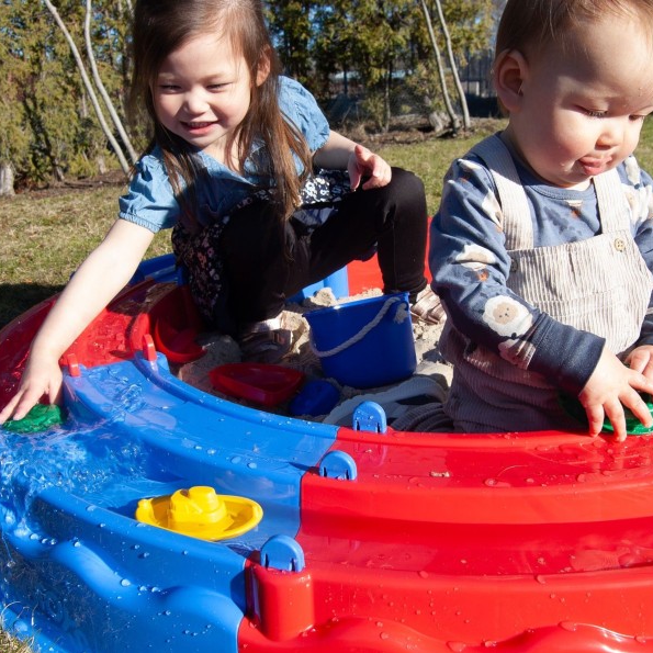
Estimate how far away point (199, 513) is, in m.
1.231
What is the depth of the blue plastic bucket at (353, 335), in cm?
207.2
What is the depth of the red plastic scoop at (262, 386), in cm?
198.2
